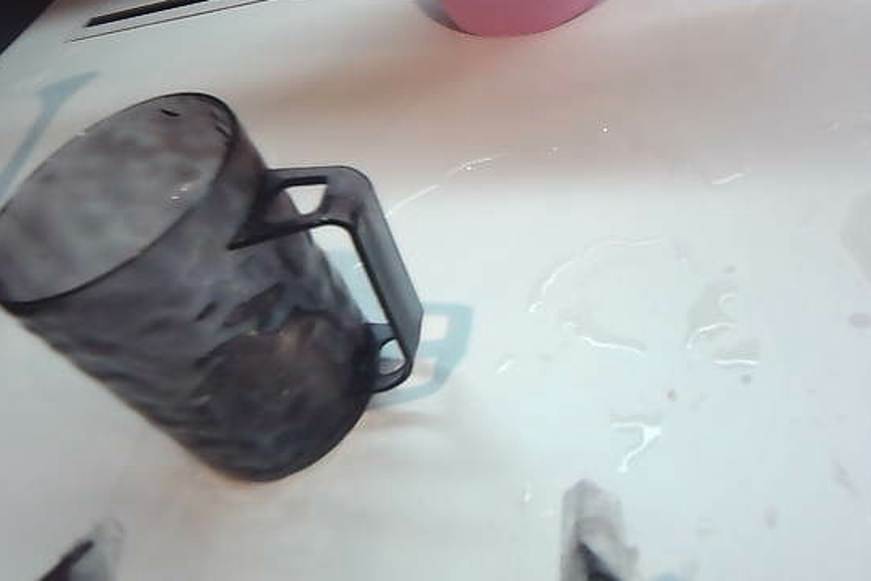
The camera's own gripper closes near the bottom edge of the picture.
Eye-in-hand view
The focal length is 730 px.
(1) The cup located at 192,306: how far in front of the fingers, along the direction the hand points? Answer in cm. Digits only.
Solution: 8.2
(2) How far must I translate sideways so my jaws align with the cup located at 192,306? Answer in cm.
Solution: left by 4.3
